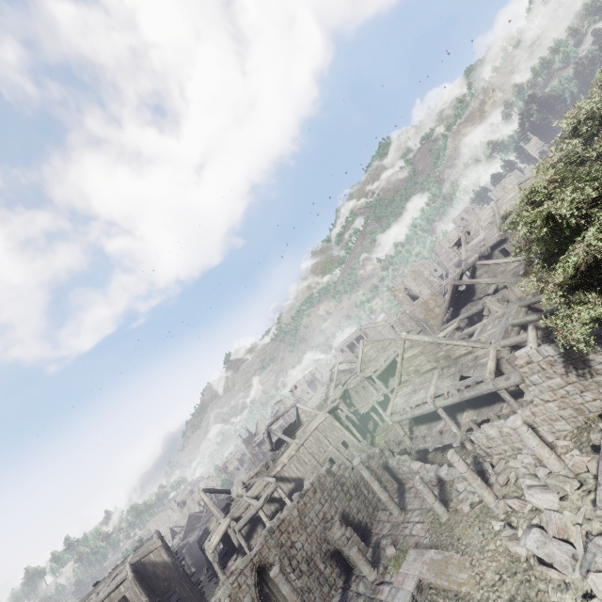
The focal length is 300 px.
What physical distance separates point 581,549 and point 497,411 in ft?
31.2

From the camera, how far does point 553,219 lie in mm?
9266

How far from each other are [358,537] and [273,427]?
6130 cm

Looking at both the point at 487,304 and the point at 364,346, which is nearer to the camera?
the point at 487,304

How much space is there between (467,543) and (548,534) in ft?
14.8

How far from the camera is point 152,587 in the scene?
2330 cm

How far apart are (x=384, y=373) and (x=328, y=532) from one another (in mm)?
24301

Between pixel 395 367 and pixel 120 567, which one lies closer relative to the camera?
pixel 120 567

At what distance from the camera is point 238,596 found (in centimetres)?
1480

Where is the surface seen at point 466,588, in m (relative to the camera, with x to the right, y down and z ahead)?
(6.13, 10.67, 11.17)

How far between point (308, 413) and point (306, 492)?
18812mm

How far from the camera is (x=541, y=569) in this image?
9352 millimetres

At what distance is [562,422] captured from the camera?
12.0 meters

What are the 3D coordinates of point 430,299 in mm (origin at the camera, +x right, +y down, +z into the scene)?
(21458, -234, 49938)

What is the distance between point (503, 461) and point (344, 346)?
50024mm

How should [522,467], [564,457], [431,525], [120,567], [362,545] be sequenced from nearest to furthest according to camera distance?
1. [564,457]
2. [522,467]
3. [431,525]
4. [362,545]
5. [120,567]

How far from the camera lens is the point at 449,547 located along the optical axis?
43.8ft

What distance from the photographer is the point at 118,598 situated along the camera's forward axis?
20797 millimetres

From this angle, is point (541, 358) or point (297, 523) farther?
point (297, 523)

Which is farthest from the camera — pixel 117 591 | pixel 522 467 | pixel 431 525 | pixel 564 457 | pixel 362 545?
pixel 117 591

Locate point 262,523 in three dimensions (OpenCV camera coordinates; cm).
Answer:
(-341, 1991, 2694)

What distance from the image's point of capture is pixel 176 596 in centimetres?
2853

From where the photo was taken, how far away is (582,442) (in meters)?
11.0
